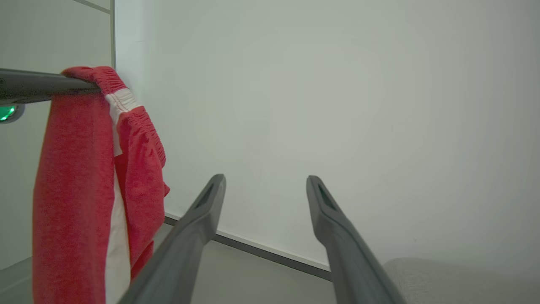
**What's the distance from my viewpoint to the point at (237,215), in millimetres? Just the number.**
897

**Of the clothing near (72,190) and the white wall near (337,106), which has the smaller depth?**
clothing

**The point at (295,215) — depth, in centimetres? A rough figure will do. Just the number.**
79

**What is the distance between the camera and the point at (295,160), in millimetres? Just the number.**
743

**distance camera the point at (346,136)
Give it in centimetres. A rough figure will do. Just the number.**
66

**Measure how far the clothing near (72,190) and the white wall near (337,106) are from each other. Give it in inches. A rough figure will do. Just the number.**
26

